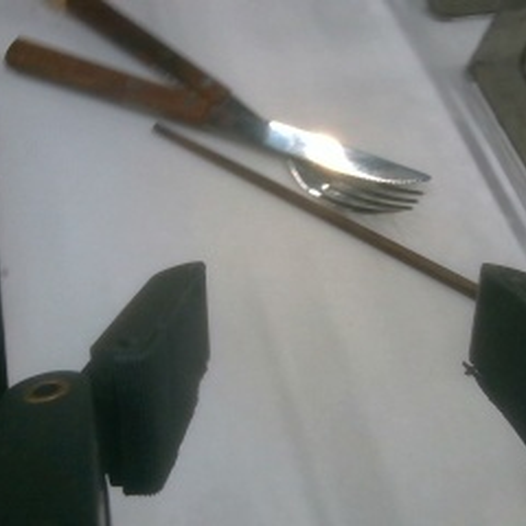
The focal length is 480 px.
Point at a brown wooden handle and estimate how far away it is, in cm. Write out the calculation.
Location: (36, 60)
Endpoints: (7, 50), (207, 114)
Span in pixels = sqrt((207 - 7)^2 + (114 - 50)^2) = 210 px
Real span: about 10.0 cm
Depth = focal length * real span / span in pixels = 480 * 10.0 / 210 = 22.9 cm
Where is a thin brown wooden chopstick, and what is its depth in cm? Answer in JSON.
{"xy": [463, 286], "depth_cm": 20.9}
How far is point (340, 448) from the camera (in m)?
0.18
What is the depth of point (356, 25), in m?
0.27
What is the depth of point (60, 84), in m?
0.23
